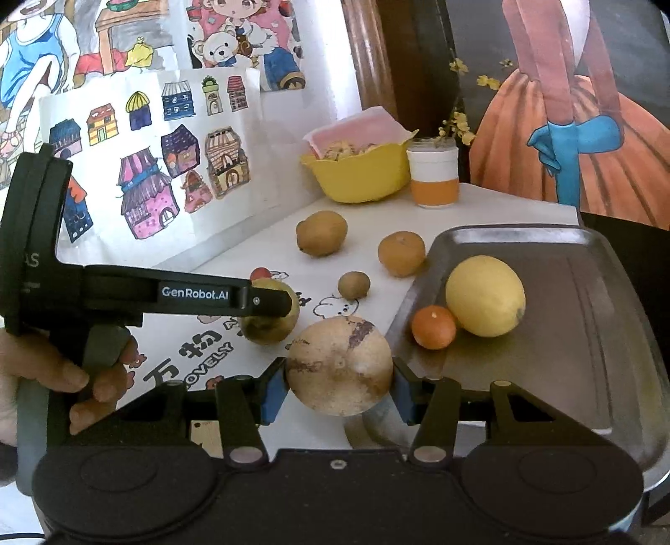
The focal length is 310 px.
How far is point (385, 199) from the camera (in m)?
0.549
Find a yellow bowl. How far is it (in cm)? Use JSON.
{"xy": [373, 175], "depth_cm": 47.8}
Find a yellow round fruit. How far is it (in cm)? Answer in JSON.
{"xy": [485, 292], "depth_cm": 19.0}
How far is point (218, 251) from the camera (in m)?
0.456
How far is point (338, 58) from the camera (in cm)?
53.9
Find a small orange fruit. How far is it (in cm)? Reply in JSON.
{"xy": [434, 324], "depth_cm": 20.7}
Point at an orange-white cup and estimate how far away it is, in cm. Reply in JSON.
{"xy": [434, 159], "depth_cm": 42.7}
